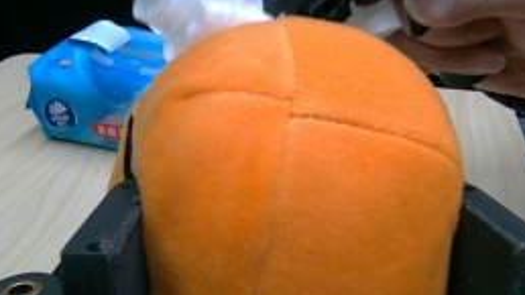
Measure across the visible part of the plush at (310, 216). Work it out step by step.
Real span ≈ 5.6 cm
Endpoints: (143, 216), (456, 216)
Span in pixels = 456 - 143 = 313 px
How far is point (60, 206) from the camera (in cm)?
33.0
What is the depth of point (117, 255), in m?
0.067
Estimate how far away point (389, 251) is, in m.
0.072
